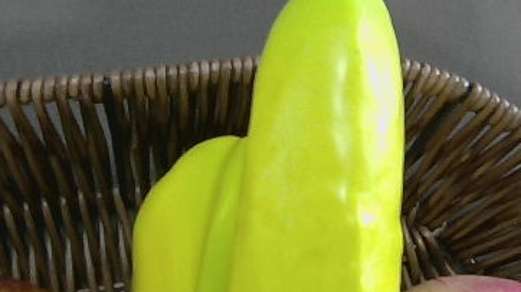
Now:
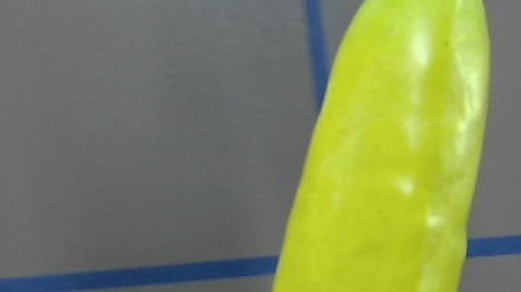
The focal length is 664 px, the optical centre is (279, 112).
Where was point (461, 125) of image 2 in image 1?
moved
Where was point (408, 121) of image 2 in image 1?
moved
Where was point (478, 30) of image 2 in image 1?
moved
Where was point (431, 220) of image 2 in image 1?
moved
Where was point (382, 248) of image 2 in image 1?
moved
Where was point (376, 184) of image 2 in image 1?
moved
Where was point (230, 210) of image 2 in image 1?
out of view
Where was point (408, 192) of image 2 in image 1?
moved
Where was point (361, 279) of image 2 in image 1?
moved
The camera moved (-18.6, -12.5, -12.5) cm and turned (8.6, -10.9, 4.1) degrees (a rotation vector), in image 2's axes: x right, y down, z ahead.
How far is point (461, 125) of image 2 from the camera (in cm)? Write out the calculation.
In image 1: it moved, so can't triangulate
Estimated depth ≈ 13.9 cm
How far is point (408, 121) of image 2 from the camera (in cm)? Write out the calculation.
In image 1: it moved, so can't triangulate
Estimated depth ≈ 13.7 cm
